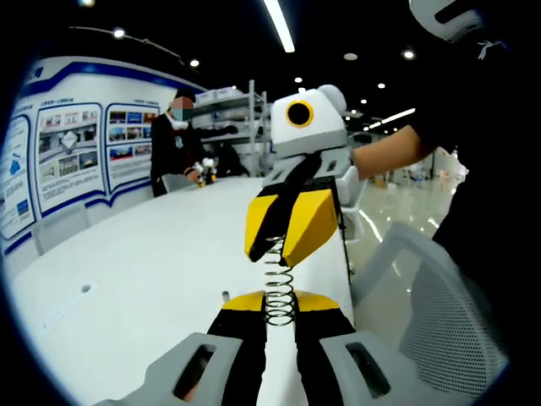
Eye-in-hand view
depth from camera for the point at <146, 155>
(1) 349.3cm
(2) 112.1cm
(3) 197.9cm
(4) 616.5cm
3

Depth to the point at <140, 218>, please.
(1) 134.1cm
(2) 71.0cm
2

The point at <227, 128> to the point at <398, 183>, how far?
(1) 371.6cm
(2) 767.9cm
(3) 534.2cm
3

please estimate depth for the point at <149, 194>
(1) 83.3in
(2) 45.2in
1

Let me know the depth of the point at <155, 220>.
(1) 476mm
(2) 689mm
2

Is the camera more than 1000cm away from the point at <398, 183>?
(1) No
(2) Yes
1

